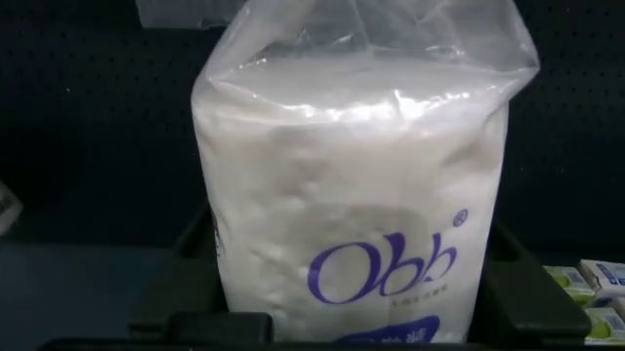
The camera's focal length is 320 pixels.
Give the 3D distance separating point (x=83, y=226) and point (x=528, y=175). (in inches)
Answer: 25.5 in
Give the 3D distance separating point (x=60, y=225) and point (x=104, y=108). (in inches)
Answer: 7.0 in
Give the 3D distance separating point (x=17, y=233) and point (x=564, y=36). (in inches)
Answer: 29.2 in
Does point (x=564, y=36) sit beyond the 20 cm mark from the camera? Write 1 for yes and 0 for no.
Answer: 1
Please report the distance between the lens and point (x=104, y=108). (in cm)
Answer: 43.4 cm
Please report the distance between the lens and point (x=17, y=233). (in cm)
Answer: 43.1 cm
